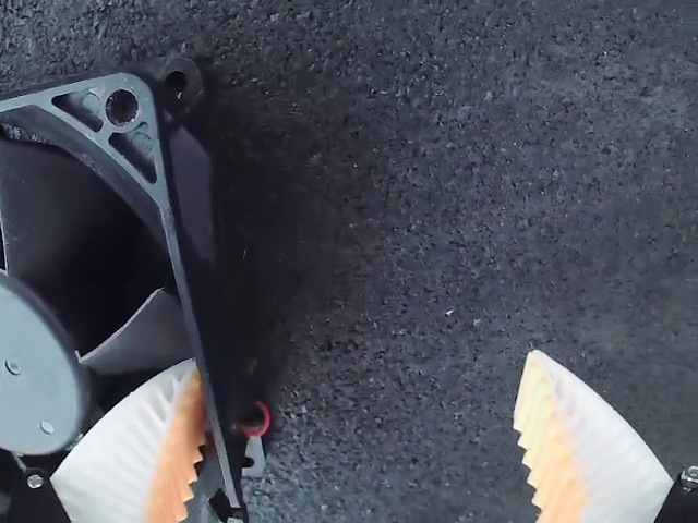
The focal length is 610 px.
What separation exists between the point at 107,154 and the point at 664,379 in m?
0.128

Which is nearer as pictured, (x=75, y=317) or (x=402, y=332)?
(x=75, y=317)

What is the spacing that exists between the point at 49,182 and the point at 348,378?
0.073m

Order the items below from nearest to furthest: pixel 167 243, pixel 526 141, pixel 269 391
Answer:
1. pixel 167 243
2. pixel 526 141
3. pixel 269 391

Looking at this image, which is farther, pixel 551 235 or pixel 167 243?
pixel 551 235

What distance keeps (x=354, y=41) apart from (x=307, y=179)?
0.088ft

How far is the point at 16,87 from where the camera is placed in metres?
0.098

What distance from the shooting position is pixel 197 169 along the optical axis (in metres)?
0.093

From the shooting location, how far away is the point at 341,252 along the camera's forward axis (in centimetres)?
11.3

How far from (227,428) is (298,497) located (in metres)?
0.050

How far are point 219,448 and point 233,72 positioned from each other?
6.5 cm

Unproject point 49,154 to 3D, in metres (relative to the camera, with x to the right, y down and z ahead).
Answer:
(-0.046, -0.018, 0.078)

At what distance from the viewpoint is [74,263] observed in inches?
3.46

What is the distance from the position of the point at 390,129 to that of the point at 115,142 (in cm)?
5.0

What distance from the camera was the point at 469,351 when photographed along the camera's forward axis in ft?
0.401

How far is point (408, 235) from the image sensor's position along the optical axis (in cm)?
11.2

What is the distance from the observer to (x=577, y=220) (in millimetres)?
111

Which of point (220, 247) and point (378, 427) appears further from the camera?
point (378, 427)

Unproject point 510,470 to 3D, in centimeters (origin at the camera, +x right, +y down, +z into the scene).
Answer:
(3.8, 4.8, 13.7)

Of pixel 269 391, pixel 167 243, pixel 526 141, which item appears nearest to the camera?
pixel 167 243

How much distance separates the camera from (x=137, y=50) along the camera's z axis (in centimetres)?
9.7

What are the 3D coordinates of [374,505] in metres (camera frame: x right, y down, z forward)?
(0.004, 0.058, 0.141)

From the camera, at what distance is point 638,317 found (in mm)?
119
